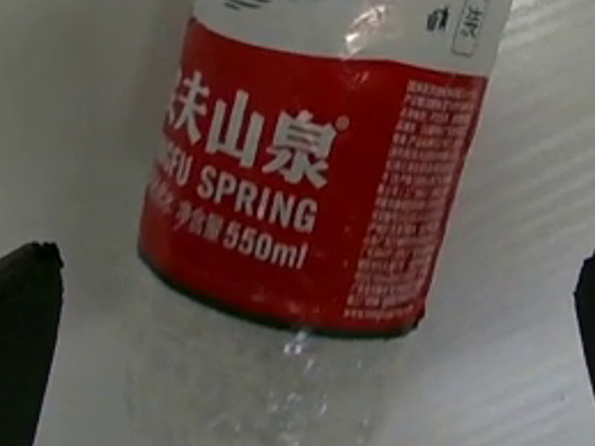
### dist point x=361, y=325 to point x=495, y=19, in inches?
Approximately 2.5 inches.

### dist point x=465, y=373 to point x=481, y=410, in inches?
Approximately 0.5 inches.

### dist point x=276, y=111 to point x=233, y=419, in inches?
Approximately 2.4 inches.

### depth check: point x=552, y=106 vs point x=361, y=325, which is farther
Point x=552, y=106 is the more distant one.

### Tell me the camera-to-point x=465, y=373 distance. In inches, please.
The depth is 9.5 inches.

